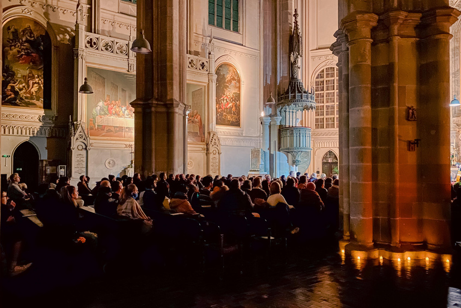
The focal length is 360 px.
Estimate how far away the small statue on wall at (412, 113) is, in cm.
612.5
